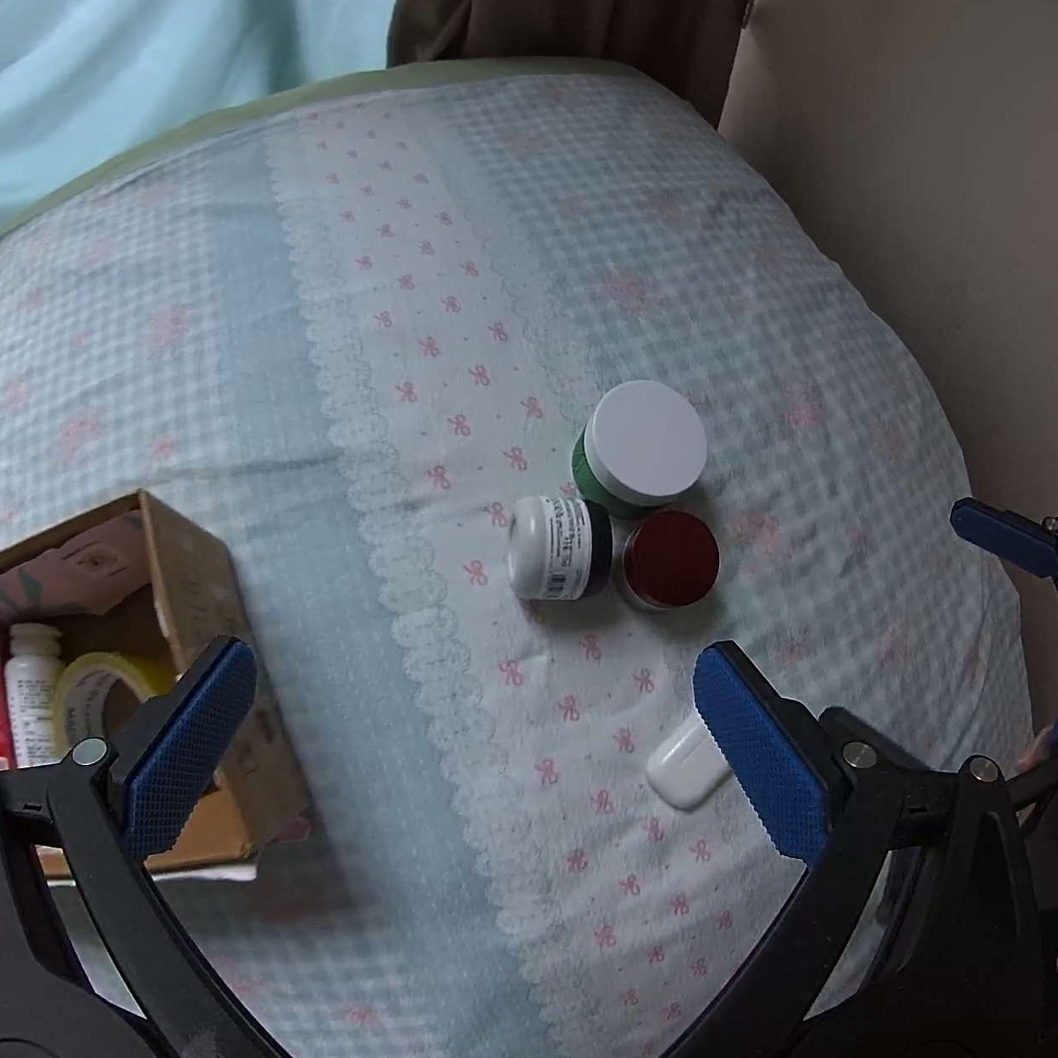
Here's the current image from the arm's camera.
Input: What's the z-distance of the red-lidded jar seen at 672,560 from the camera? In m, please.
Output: 0.267 m
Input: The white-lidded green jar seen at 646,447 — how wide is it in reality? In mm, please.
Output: 69 mm
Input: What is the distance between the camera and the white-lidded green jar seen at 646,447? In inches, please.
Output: 10.6 in
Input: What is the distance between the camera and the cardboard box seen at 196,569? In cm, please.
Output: 23.3 cm
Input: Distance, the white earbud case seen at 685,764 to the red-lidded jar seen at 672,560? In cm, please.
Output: 12.0 cm
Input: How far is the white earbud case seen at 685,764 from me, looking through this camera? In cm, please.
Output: 25.1 cm
